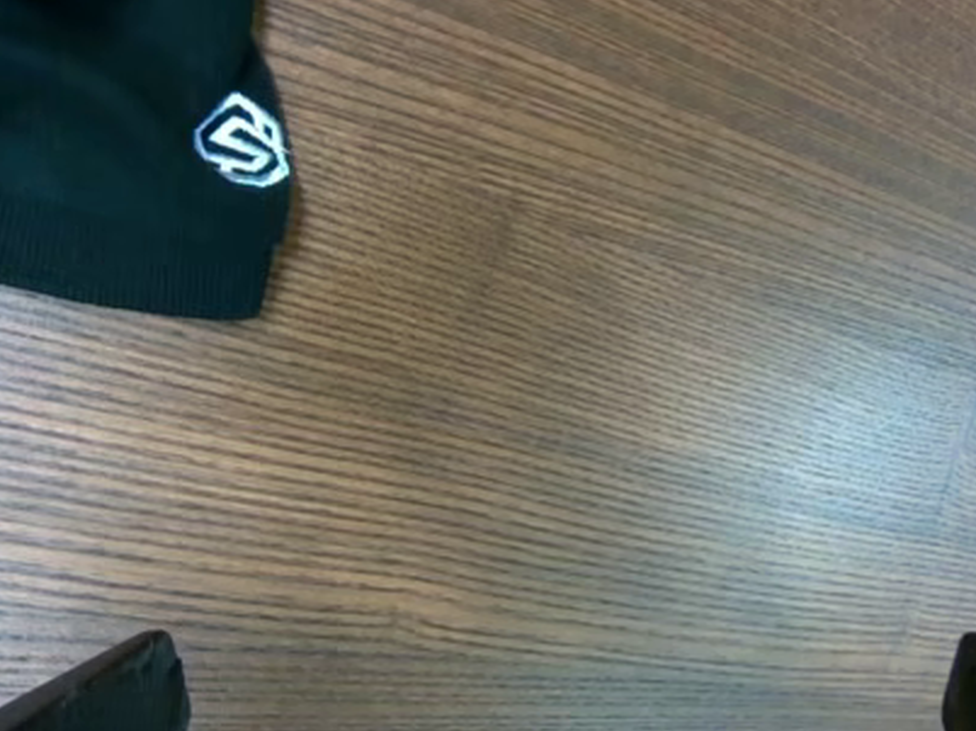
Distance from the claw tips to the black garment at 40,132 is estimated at 11.7 centimetres.
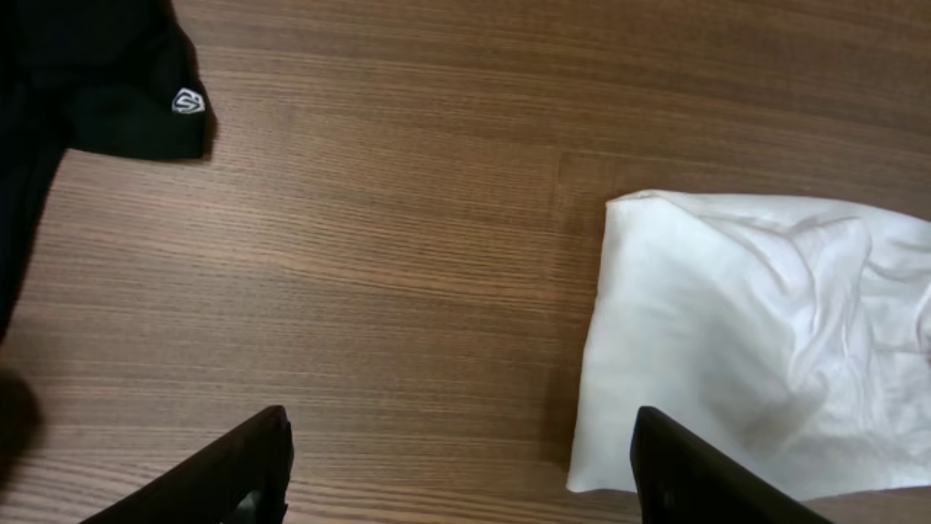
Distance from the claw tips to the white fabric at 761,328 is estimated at 26.4 centimetres.
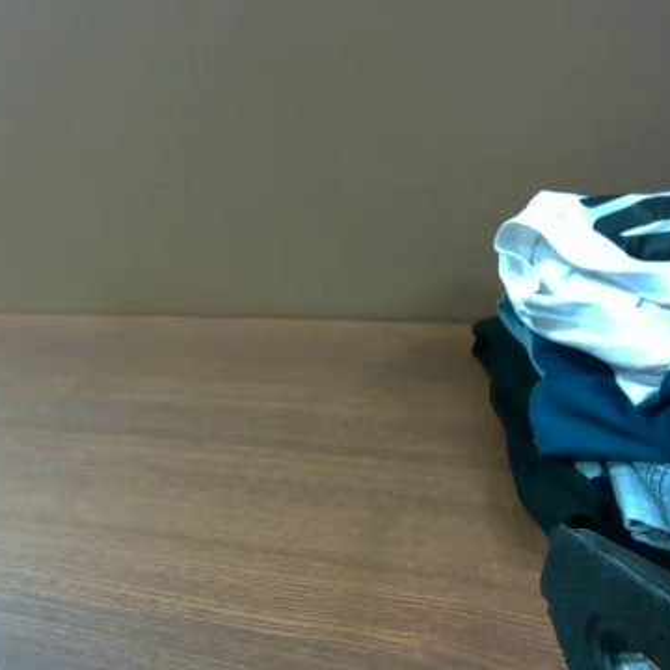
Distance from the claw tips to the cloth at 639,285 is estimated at 32.9 centimetres.
